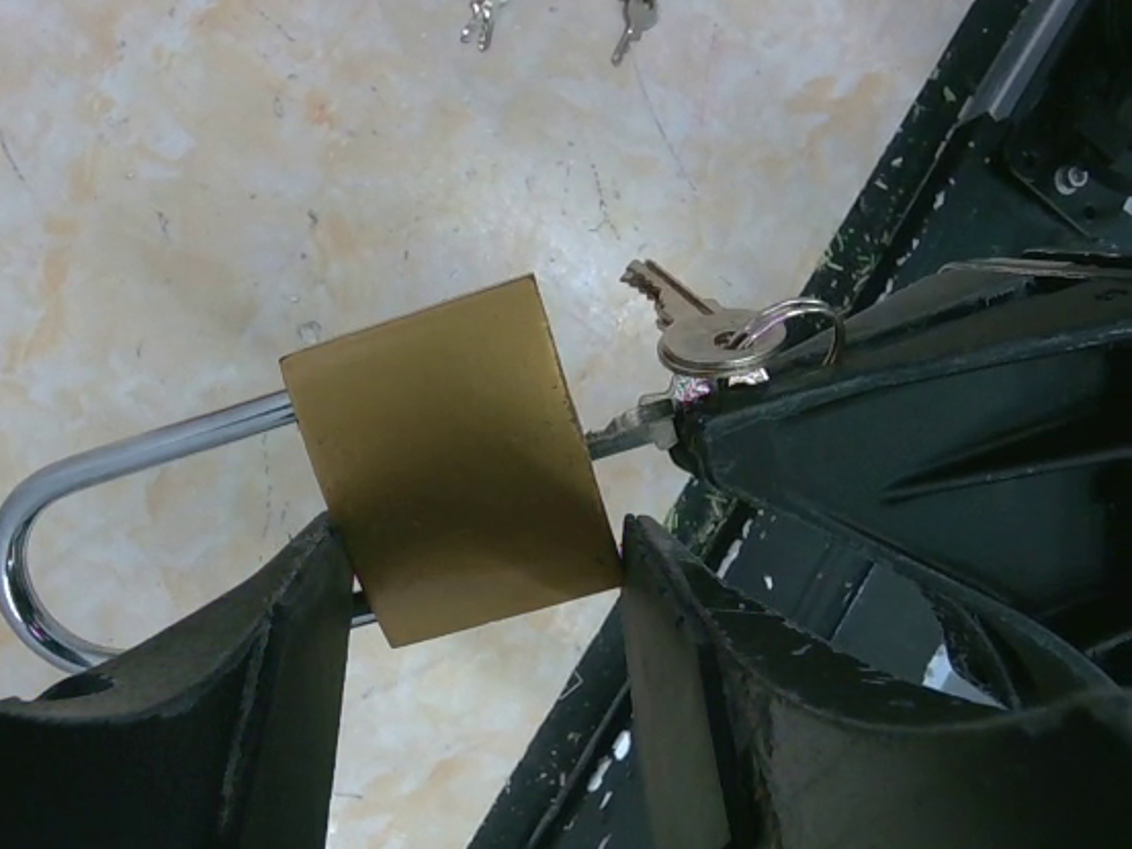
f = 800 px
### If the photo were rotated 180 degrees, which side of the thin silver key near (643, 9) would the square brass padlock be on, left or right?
Right

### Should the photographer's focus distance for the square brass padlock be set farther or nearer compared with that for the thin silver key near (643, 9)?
Nearer

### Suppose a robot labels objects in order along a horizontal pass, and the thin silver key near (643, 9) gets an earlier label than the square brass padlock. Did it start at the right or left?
Right

